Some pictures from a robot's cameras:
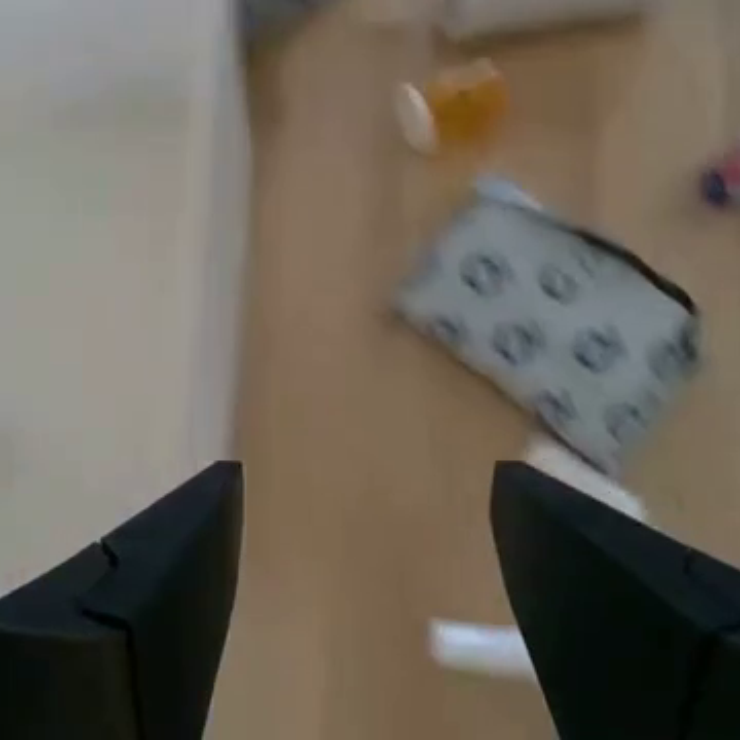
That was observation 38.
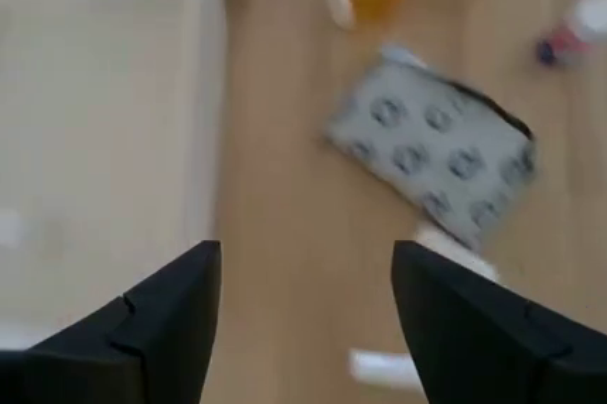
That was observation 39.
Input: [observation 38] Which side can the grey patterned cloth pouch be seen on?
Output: Right.
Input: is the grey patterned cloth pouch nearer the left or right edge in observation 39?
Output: Right.
